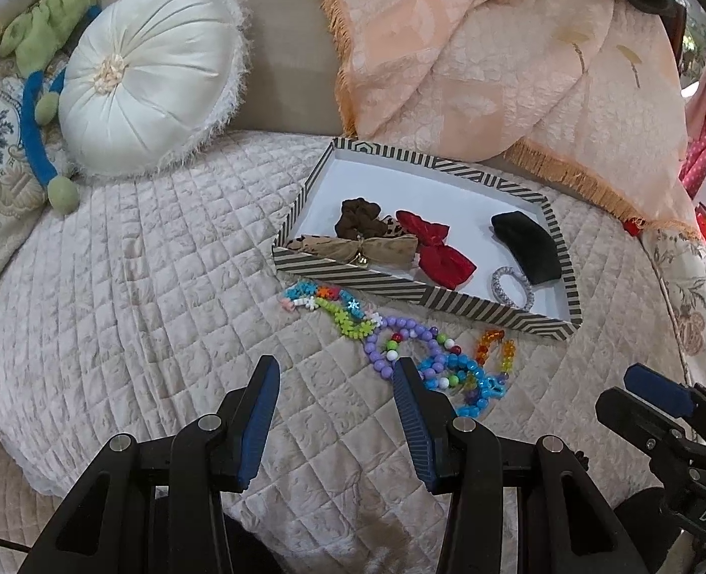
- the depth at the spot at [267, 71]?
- approximately 17.2 inches
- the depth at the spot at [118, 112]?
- approximately 12.3 inches
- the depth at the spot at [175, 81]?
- approximately 12.4 inches
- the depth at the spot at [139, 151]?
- approximately 13.9 inches
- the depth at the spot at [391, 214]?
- approximately 14.5 inches
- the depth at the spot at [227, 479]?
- approximately 2.3 inches
